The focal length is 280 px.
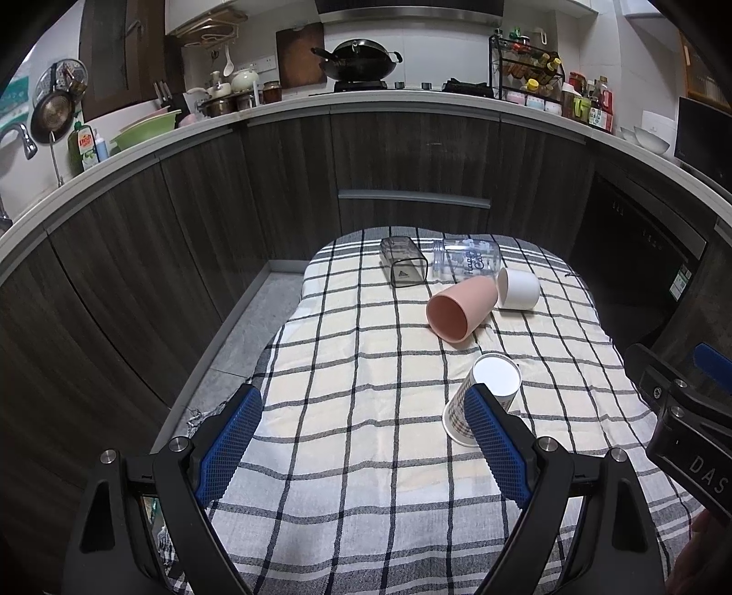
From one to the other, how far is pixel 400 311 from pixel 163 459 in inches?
15.68

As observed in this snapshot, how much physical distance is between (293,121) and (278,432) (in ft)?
3.240

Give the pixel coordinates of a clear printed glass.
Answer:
(467, 264)

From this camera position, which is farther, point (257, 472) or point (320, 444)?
point (320, 444)

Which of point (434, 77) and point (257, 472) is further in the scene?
point (434, 77)

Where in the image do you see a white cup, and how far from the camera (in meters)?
[519,289], 0.384 meters

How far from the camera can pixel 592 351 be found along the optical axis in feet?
1.117

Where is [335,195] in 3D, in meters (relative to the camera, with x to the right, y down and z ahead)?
(-0.107, -0.441, 1.019)

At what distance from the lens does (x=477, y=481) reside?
0.775ft

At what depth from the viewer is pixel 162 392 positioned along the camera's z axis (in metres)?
0.665

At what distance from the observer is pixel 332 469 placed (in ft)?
0.842

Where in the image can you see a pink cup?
(460, 309)

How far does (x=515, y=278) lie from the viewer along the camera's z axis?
15.21 inches

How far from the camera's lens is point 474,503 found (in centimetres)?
21.9

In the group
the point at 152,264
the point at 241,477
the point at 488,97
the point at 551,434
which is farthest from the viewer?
the point at 488,97

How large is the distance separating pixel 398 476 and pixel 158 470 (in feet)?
0.825

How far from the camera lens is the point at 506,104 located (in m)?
0.632

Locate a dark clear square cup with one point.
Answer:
(403, 268)

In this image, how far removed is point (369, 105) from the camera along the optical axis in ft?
2.474

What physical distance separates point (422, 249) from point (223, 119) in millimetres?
830

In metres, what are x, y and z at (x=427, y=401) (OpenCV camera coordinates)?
(0.077, 0.109, 0.317)
